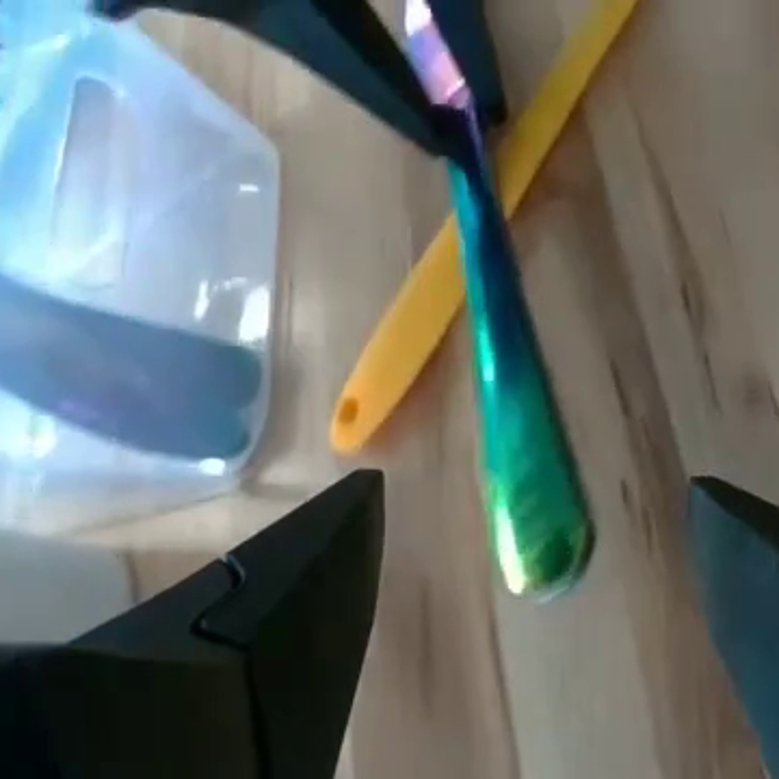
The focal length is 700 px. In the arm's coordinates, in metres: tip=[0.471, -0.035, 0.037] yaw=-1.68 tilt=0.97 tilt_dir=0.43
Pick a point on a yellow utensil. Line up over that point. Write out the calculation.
Yellow utensil: at (414, 323)
Spot straight below the gripper: (594, 541)
Offset right in the picture ~ -0.035 m
Offset up in the picture ~ 0.052 m
Picture right, in the arm's axes = (cos(yaw), sin(yaw)) = (cos(-1.68), sin(-1.68)) = (-0.109, -0.994)
Picture up, in the arm's axes = (-sin(yaw), cos(yaw)) = (0.994, -0.109)
Move = offset right * picture right + offset up * picture up = -0.035 * (-0.109, -0.994) + 0.052 * (0.994, -0.109) = (0.056, 0.029) m
Goal = tip + move = (0.471, -0.035) + (0.056, 0.029) = (0.527, -0.006) m
Distance to move = sqrt(0.056**2 + 0.029**2) = 0.063 m
Lined up before the move (within 0.02 m)? 0.063 >= 0.02, so no
